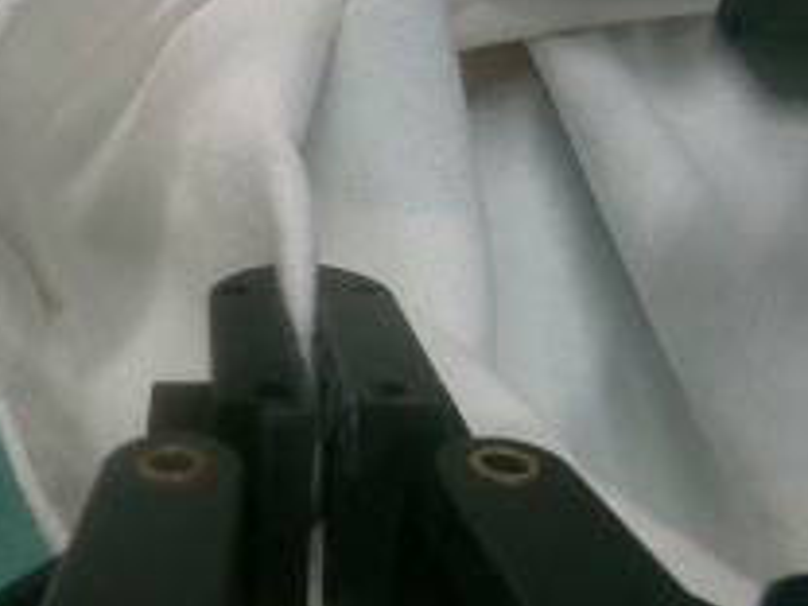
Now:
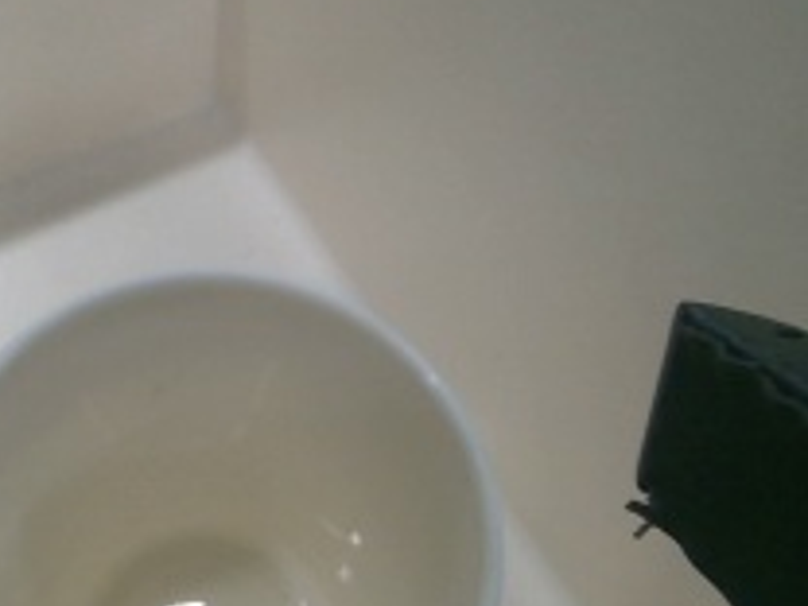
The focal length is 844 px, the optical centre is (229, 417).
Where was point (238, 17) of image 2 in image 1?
out of view
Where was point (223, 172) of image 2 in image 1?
out of view
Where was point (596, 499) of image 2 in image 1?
out of view
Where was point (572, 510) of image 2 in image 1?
out of view
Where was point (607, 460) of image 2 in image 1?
out of view
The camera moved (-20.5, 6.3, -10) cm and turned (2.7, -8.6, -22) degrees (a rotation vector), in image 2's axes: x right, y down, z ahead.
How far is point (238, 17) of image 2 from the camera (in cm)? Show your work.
Same point in image 1: out of view, so can't triangulate
Estimated depth: about 23.0 cm
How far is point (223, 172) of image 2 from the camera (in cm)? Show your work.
Same point in image 1: out of view, so can't triangulate
Estimated depth: about 25.4 cm
